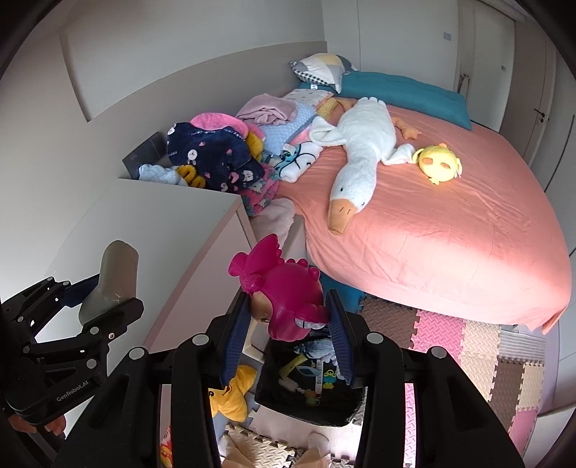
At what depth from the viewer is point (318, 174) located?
2.639 feet

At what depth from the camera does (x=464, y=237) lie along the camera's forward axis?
0.586 meters

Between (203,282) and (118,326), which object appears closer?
(118,326)

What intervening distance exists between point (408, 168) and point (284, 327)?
94.5cm

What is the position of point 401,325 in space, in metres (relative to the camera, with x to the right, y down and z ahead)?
(0.515, 0.378, 0.860)

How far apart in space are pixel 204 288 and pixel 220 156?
370 mm

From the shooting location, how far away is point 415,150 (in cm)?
84.0

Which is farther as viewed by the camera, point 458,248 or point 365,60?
point 365,60

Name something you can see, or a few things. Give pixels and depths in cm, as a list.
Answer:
- black bin (310, 410): 61.0 cm
- yellow star plush (234, 392): 72.7 cm

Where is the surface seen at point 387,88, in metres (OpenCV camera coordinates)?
(0.742, -1.147, 1.225)

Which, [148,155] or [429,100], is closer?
[148,155]

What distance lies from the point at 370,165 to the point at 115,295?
76.5 cm

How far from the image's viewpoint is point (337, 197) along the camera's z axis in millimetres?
653

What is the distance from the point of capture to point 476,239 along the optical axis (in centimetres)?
57.1

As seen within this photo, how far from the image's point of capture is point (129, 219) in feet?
1.240

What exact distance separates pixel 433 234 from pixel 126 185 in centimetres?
94.4

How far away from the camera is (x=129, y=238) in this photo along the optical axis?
34.2cm

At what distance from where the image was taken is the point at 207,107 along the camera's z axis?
0.768 meters
